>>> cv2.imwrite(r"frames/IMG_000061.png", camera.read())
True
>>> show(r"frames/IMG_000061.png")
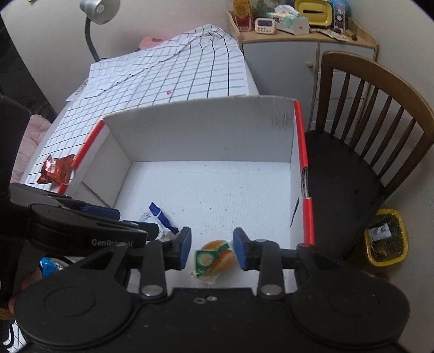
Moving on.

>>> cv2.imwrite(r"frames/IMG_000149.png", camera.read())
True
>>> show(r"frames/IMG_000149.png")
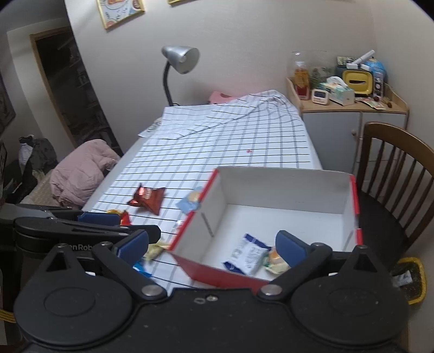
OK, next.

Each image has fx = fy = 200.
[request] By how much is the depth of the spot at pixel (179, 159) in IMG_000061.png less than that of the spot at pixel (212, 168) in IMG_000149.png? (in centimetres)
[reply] 30.3 cm
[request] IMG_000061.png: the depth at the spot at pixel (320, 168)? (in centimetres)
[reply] 61.8 cm
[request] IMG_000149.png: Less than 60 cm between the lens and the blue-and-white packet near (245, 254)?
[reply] Yes
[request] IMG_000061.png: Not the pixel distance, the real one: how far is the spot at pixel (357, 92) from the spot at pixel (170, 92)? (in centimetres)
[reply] 59.9 cm
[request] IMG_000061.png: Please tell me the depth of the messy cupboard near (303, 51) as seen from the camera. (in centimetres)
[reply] 56.9 cm
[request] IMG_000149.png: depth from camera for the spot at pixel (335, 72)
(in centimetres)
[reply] 78.3 cm
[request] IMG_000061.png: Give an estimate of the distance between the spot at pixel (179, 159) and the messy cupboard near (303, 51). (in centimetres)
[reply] 64.2 cm
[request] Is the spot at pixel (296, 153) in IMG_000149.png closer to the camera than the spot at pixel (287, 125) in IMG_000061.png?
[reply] No
